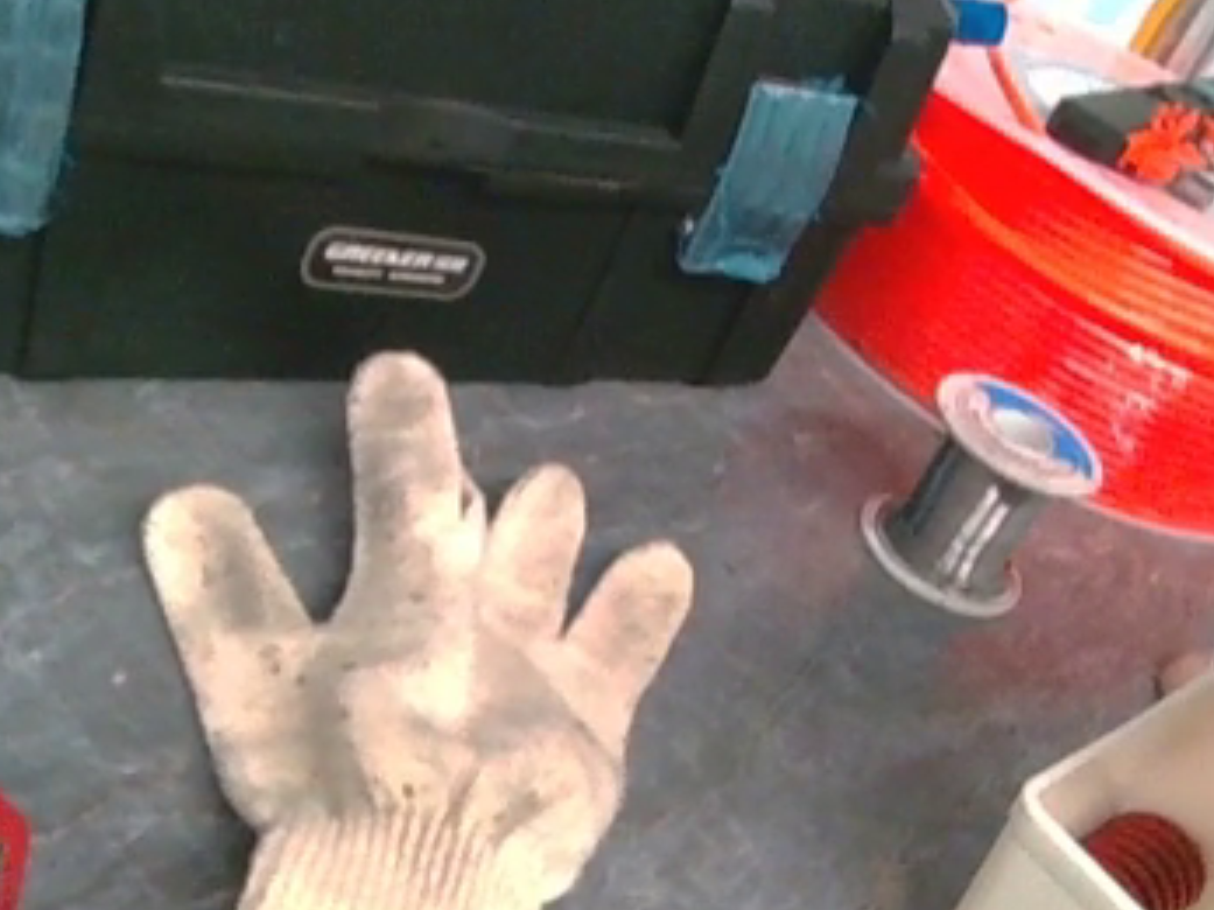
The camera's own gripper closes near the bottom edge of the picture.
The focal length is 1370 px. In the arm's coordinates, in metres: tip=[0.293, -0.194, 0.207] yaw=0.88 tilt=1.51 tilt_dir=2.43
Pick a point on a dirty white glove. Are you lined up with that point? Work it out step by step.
Dirty white glove: at (421, 747)
Going straight down, the gripper lands: below the image
Offset right in the image ≈ -0.002 m
Offset up in the image ≈ 0.170 m
Image right, in the arm's axes = (cos(yaw), sin(yaw)) = (cos(0.88), sin(0.88)) = (0.637, 0.771)
Image up, in the arm's axes = (-sin(yaw), cos(yaw)) = (-0.771, 0.637)
Move = offset right * image right + offset up * image up = -0.002 * (0.637, 0.771) + 0.170 * (-0.771, 0.637) = (-0.132, 0.107) m
Target = tip + move = (0.293, -0.194) + (-0.132, 0.107) = (0.161, -0.087) m
Length of the move = sqrt((-0.132)^2 + 0.107^2) = 0.170 m
Lined up (within 0.02 m)? 0.170 >= 0.02, so no
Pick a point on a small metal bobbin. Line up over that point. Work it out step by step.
Small metal bobbin: at (1012, 456)
Going straight down, the gripper lands: below the image
Offset right in the image ≈ 0.173 m
Offset up in the image ≈ 0.336 m
Image right, in the arm's axes = (cos(yaw), sin(yaw)) = (cos(0.88), sin(0.88)) = (0.637, 0.771)
Image up, in the arm's axes = (-sin(yaw), cos(yaw)) = (-0.771, 0.637)
Move = offset right * image right + offset up * image up = 0.173 * (0.637, 0.771) + 0.336 * (-0.771, 0.637) = (-0.149, 0.347) m
Target = tip + move = (0.293, -0.194) + (-0.149, 0.347) = (0.144, 0.153) m
Length of the move = sqrt((-0.149)^2 + 0.347^2) = 0.378 m
Lined up before moving (within 0.02 m)? 0.378 >= 0.02, so no
